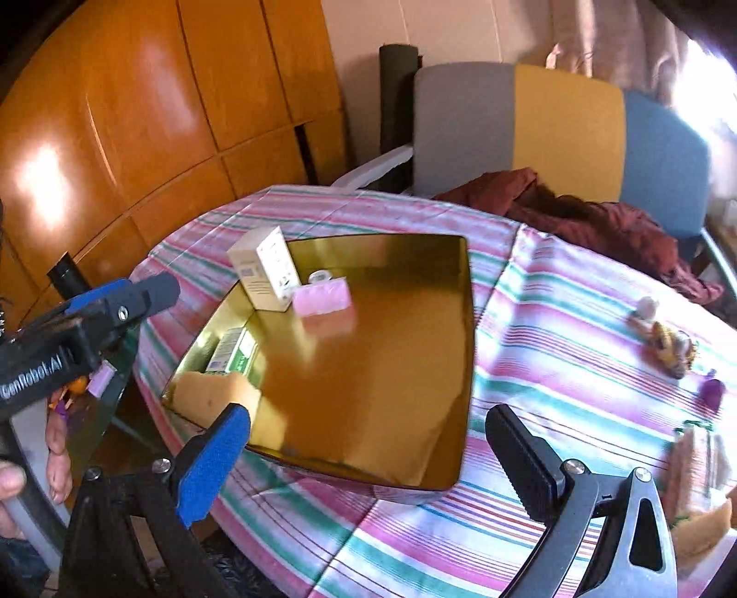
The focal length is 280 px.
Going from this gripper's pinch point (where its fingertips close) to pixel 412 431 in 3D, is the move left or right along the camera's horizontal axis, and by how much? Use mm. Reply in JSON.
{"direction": "right", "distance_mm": 37}

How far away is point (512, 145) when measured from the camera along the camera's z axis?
68.9cm

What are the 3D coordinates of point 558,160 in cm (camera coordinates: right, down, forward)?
(59.2, -50.1, 61.9)

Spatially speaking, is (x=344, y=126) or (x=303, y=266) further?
(x=344, y=126)

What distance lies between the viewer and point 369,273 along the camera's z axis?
1.232 feet

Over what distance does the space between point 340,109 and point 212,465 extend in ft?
5.077

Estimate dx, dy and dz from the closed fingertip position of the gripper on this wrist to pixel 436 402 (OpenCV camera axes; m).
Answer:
(0.060, 0.034, 0.108)

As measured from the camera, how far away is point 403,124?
0.926m

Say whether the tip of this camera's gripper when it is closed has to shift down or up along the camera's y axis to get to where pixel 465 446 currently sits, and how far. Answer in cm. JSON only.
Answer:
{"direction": "down", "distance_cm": 3.9}

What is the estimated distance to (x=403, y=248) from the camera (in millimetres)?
347

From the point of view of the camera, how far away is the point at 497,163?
754 mm

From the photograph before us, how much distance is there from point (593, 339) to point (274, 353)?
0.365m

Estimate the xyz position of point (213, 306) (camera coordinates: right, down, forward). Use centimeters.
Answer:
(-24.1, -2.5, 40.1)

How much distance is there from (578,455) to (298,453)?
0.244 m

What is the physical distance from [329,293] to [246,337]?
10.6cm

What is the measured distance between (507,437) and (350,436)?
0.166 meters

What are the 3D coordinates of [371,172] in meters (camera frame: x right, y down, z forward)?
(0.015, -0.451, 0.771)

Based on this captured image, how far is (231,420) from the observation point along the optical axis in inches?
3.68

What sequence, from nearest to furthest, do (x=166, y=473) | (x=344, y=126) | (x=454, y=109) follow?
(x=166, y=473) < (x=454, y=109) < (x=344, y=126)

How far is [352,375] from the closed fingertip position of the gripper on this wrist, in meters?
0.145

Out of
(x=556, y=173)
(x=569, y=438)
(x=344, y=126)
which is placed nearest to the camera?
(x=569, y=438)

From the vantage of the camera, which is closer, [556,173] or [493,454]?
[493,454]

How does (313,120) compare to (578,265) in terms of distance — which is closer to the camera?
(578,265)

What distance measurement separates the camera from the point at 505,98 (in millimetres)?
608

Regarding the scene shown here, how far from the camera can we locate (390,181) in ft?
3.316

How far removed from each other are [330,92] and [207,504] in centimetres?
153.1

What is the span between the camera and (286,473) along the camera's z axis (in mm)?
208
